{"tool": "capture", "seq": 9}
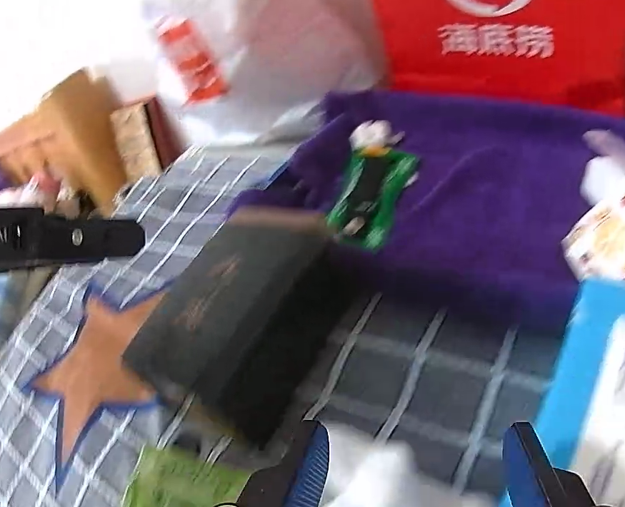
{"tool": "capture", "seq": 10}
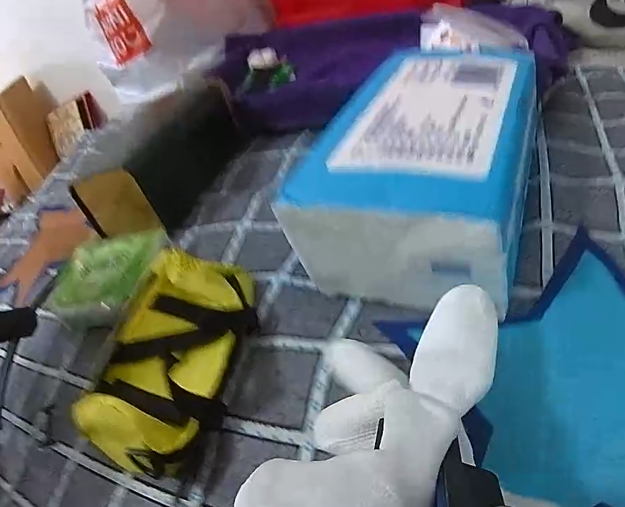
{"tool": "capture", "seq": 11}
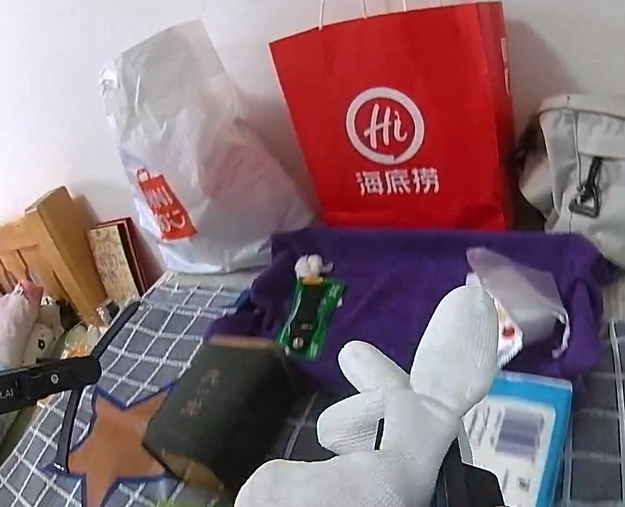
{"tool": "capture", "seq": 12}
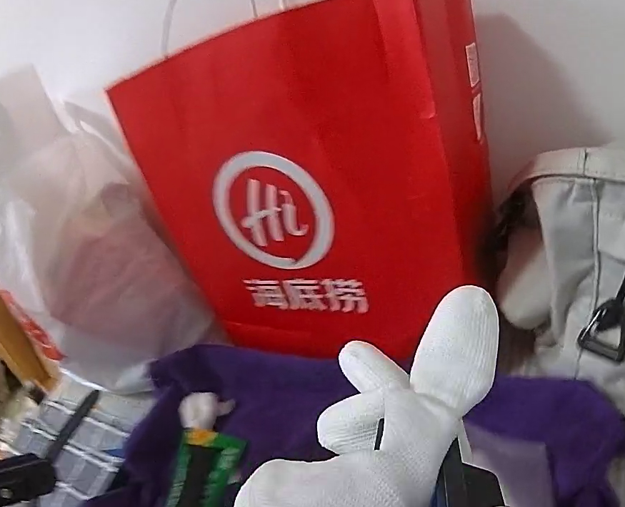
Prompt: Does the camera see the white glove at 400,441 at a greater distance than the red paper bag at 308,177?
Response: Nope

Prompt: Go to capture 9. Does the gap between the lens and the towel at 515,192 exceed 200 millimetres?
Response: Yep

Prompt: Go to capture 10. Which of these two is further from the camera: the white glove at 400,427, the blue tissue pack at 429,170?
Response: The blue tissue pack lies farther out.

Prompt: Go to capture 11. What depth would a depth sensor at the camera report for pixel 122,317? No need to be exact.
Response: Pixel 122,317 sits about 583 millimetres away.

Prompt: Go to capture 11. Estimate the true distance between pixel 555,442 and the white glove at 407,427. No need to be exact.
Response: The distance is about 156 millimetres.

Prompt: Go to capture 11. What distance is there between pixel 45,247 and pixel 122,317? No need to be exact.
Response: I'd say 572 millimetres.

